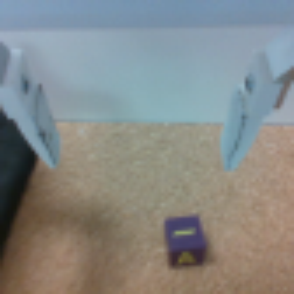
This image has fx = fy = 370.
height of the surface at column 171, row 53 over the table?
~9.0 centimetres
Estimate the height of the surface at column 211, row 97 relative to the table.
~3.2 centimetres
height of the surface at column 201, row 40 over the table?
~10.6 centimetres
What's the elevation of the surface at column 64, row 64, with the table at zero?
~7.3 centimetres
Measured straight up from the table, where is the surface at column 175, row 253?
~3.0 centimetres
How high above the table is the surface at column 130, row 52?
~9.1 centimetres
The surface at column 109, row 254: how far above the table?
~0.0 centimetres
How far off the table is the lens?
~34.2 centimetres
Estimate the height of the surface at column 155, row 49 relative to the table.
~9.5 centimetres
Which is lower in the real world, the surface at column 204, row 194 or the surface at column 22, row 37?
the surface at column 204, row 194
